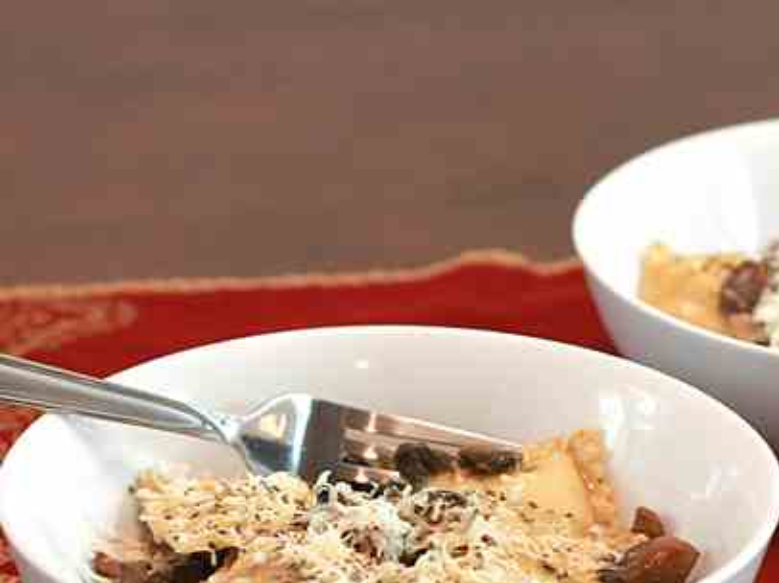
Could you estimate how far the food in bowl near <400, 551> is from the camera? (Unit: inches)
The depth of the food in bowl near <400, 551> is 23.2 in.
need distance the sliced mushroom near <653, 566> to the food in bowl near <400, 551>
(Unit: inches)
Straight-line distance, the sliced mushroom near <653, 566> to the food in bowl near <400, 551>: 2.3 in.
